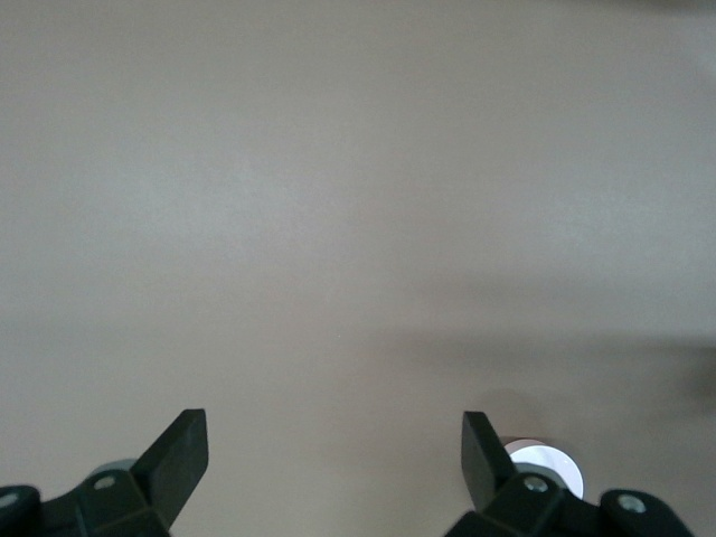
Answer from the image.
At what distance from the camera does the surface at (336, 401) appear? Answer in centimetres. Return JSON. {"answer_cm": 59.1}
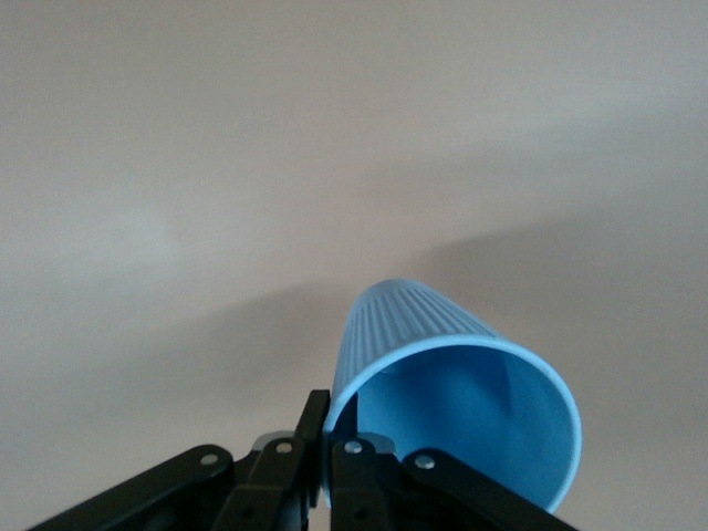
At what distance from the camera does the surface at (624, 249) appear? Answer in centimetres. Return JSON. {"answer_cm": 33.8}
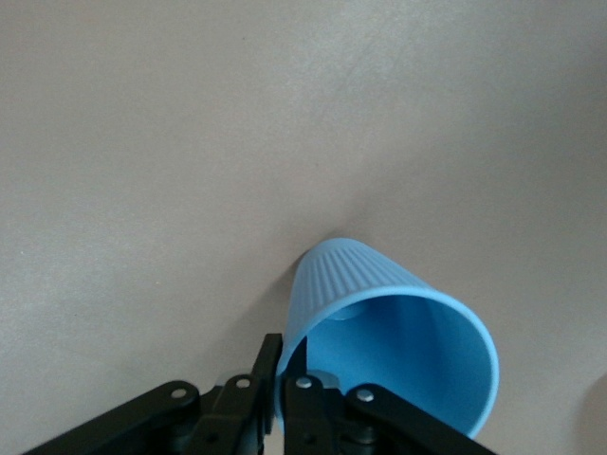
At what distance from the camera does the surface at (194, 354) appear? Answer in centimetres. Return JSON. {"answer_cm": 22.9}
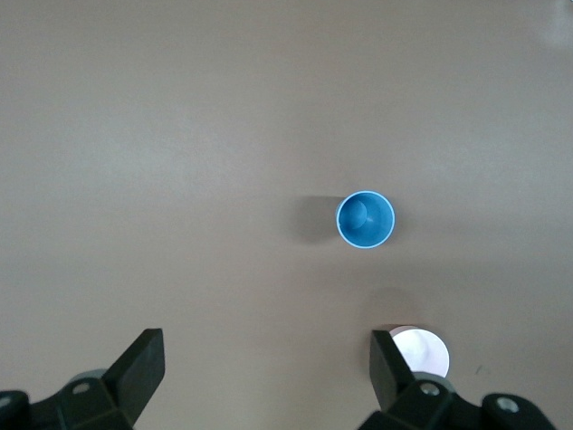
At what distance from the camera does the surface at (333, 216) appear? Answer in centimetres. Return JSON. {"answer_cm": 60.4}
